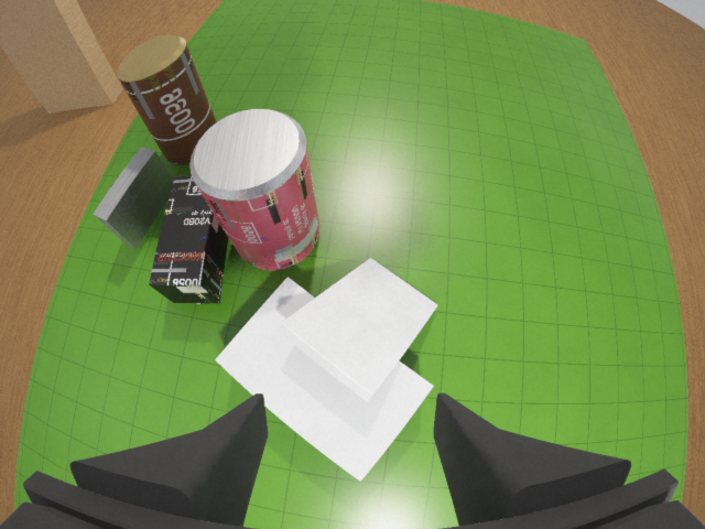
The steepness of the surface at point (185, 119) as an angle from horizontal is 90 degrees.
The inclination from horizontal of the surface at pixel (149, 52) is 0 degrees.
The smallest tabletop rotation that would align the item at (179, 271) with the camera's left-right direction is 89 degrees.
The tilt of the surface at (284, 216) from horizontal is 90 degrees.
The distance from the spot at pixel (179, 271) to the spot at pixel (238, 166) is 9.7 cm.
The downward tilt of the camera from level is 66 degrees.
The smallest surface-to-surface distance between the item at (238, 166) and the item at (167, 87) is 8.5 cm.
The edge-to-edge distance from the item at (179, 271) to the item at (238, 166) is 0.6 cm.
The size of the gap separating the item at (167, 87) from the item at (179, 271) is 4.8 cm.
